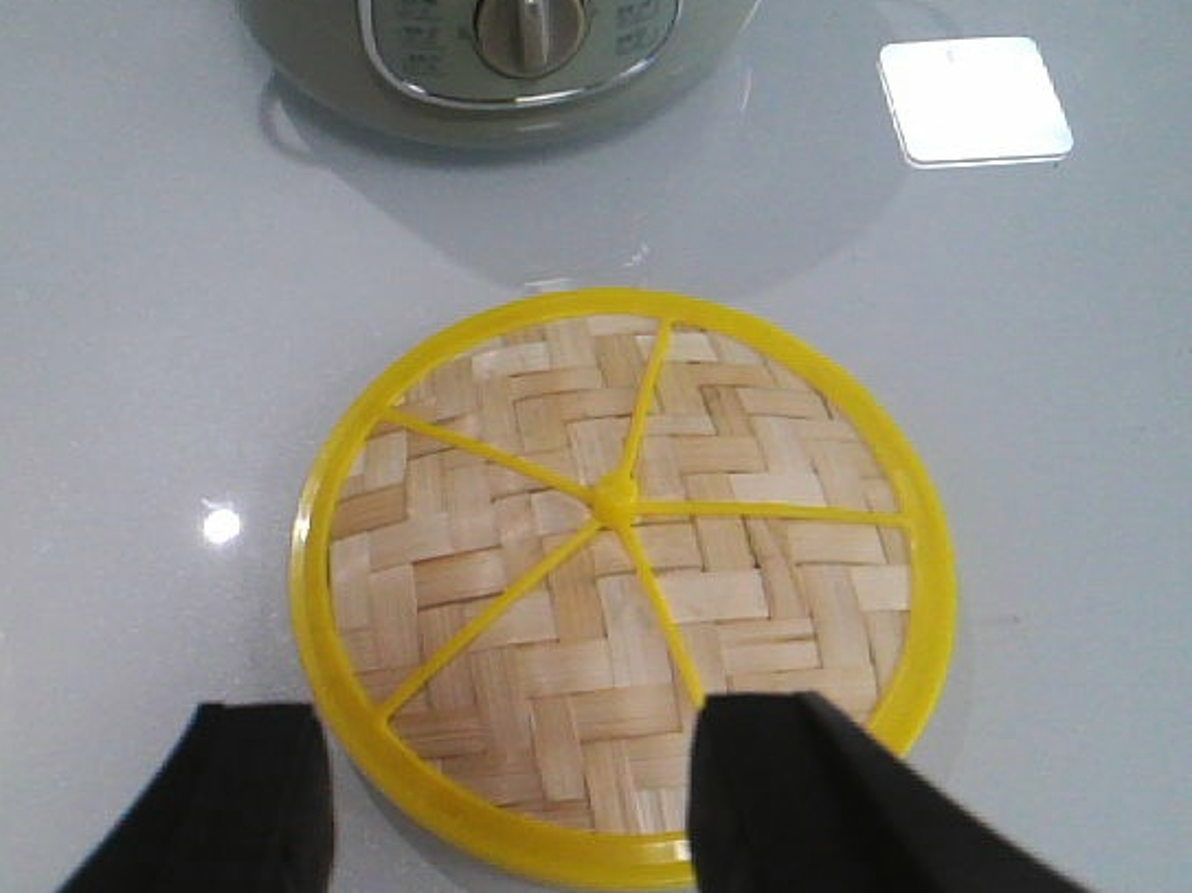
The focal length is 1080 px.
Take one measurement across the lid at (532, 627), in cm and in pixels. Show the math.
Physical span ≈ 22.1 cm
Opposite edges: (342, 744), (882, 412)
Apparent span = √((882 - 342)² + (744 - 412)²) = 634 px
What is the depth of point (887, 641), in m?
0.34
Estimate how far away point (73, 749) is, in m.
0.36
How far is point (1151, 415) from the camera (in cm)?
40.7
